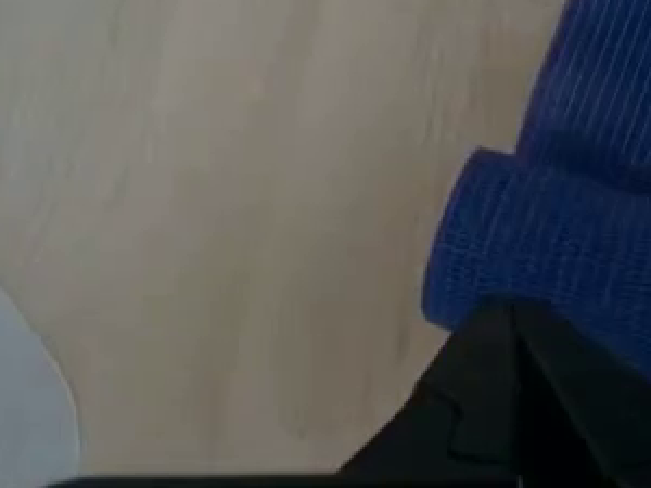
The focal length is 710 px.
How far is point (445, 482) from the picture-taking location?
36 millimetres

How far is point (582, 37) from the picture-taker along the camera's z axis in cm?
14.6

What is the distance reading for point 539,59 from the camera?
0.505ft

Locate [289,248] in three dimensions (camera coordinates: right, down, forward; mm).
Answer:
(-8, 1, 177)

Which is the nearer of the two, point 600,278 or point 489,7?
point 600,278

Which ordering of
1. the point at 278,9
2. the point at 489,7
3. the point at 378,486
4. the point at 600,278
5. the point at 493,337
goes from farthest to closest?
the point at 278,9, the point at 489,7, the point at 600,278, the point at 493,337, the point at 378,486

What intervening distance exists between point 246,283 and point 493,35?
0.280 ft

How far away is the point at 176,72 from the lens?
191 millimetres

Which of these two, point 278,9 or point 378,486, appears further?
point 278,9

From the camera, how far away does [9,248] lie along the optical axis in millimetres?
210

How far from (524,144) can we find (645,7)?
39 mm

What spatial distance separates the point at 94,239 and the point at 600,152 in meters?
0.133

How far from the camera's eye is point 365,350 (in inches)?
6.68

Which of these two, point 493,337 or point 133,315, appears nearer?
point 493,337

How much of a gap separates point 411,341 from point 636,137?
69 mm

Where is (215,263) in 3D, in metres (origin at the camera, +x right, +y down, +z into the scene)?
(-0.027, 0.005, 0.185)

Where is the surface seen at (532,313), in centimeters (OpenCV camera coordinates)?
(2.9, 1.0, 9.5)

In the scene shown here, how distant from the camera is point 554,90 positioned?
0.148m

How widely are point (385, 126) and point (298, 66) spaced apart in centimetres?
2.8

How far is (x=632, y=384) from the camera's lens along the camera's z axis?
72mm

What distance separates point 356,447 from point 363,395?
0.012 metres

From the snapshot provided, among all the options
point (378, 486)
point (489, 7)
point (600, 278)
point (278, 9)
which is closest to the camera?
point (378, 486)

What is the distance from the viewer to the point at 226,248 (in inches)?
7.25
